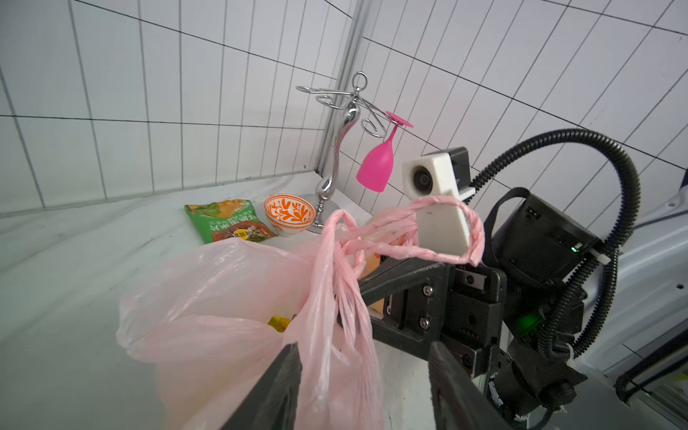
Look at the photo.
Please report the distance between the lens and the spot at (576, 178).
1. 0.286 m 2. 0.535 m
2. 0.535 m
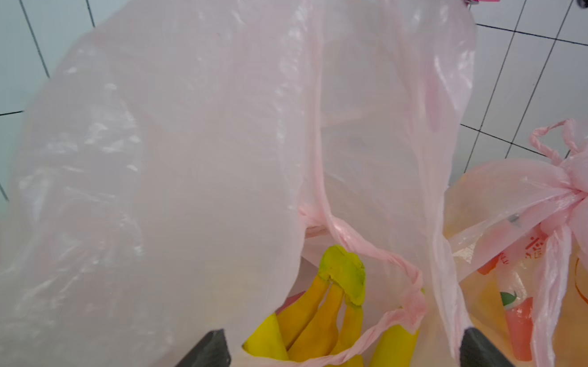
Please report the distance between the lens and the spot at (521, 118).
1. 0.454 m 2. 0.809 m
1. 0.454 m
